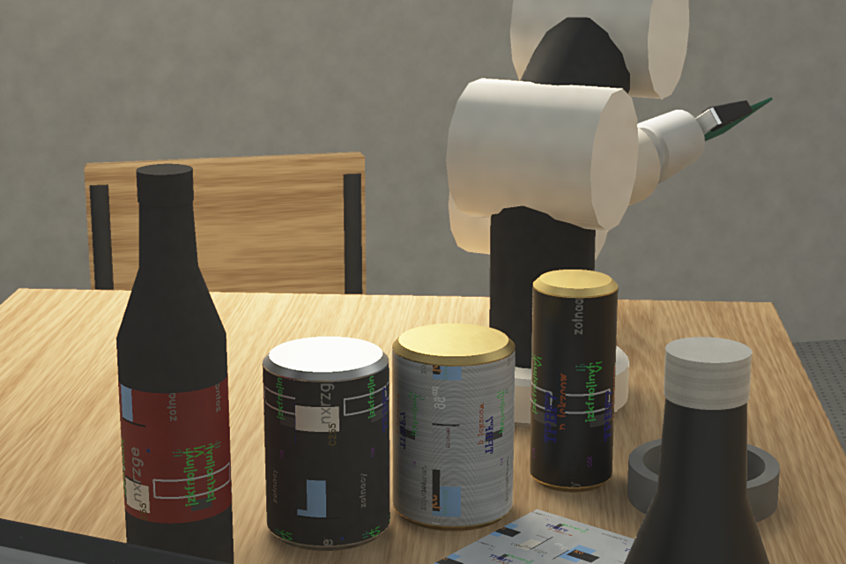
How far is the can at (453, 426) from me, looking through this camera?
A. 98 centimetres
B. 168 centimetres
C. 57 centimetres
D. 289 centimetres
A
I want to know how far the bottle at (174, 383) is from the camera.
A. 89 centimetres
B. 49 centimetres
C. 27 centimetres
A
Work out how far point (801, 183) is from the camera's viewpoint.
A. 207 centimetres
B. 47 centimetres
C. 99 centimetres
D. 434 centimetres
D
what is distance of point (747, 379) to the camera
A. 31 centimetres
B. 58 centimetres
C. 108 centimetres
B
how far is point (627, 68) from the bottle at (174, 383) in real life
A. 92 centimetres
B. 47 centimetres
B
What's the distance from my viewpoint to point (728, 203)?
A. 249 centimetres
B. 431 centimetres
B
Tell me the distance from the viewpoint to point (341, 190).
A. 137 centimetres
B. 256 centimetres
B
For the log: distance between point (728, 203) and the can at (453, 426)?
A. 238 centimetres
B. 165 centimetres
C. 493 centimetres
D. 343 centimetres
D
